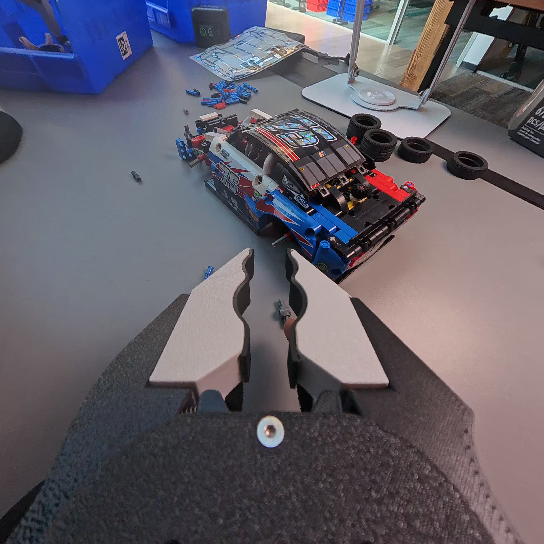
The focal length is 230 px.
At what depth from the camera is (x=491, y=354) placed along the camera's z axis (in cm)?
17.1

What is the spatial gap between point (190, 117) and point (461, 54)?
3886 millimetres

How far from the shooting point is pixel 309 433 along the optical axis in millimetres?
49

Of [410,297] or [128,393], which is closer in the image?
[128,393]

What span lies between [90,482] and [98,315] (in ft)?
0.530

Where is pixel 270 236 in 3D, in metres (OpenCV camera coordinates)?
(-0.002, -0.035, 0.224)

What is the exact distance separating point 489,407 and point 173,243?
271mm

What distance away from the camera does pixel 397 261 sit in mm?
215

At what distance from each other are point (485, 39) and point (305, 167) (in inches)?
155.12

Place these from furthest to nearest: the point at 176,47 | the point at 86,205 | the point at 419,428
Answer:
the point at 176,47 > the point at 86,205 > the point at 419,428

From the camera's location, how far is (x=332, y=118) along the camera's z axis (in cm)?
36.5

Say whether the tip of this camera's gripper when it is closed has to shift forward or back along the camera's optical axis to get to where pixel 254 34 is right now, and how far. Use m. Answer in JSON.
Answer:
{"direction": "forward", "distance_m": 0.341}

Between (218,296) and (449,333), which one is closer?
(218,296)

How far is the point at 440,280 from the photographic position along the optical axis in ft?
0.672

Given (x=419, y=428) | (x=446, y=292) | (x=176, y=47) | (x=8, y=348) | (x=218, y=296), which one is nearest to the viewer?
(x=419, y=428)

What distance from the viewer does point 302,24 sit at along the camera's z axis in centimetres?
330.0

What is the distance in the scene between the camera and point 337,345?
0.241 ft

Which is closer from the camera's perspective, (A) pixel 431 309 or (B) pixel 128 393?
(B) pixel 128 393

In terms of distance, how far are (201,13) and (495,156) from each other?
0.610 m

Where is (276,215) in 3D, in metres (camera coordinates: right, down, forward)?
(0.004, -0.046, 0.185)

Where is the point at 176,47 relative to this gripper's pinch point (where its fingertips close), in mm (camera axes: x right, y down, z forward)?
(-213, -488, 358)

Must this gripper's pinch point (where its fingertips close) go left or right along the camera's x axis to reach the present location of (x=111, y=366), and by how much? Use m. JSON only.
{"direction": "left", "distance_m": 0.051}

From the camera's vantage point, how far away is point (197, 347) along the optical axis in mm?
73

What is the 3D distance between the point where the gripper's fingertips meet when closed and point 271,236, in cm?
7.5

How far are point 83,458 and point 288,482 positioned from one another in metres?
0.044

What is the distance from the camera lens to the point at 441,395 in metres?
0.060

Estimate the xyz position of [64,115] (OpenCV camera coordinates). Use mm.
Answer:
(-299, -226, 329)
